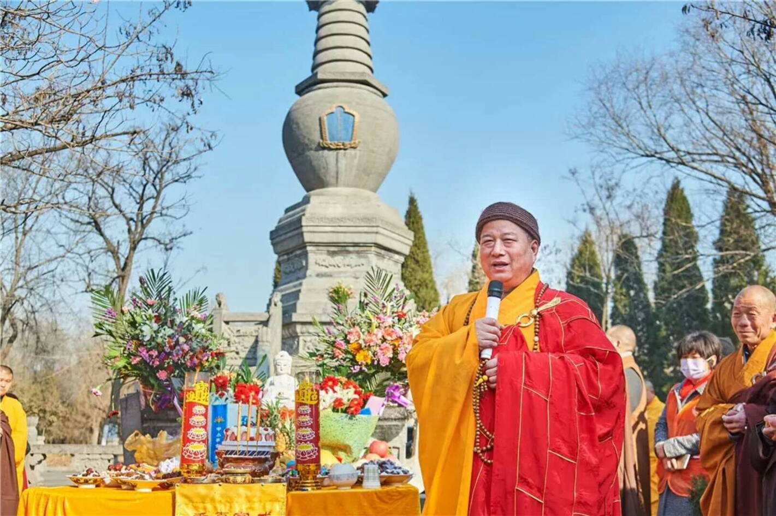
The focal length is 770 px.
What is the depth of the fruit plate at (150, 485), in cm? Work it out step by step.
Edge pixels: (120, 481), (180, 481)
Actual size ≈ 30.5 cm
Size in the image = 180 − 120 = 60 px
Distance from the camera = focal length × actual size / size in the image = 770 × 30.5 / 60 = 391.4 cm
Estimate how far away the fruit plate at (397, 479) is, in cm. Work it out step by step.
Edge pixels: (380, 480), (411, 478)
Actual size ≈ 17.1 cm
Size in the image = √((411 − 380)² + (480 − 478)²) = 31 px
Distance from the camera = focal length × actual size / size in the image = 770 × 17.1 / 31 = 424.7 cm
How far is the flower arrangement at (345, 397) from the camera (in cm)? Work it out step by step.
Edge pixels: (319, 393), (371, 394)
Actual size ≈ 33.7 cm
Size in the image = √((371 − 319)² + (394 − 393)²) = 52 px
Distance from the camera = focal length × actual size / size in the image = 770 × 33.7 / 52 = 499.0 cm
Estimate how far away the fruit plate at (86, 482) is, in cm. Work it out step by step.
Edge pixels: (68, 478), (103, 479)
Actual size ≈ 18.4 cm
Size in the image = √((103 − 68)² + (479 − 478)²) = 35 px
Distance from the camera = focal length × actual size / size in the image = 770 × 18.4 / 35 = 404.8 cm
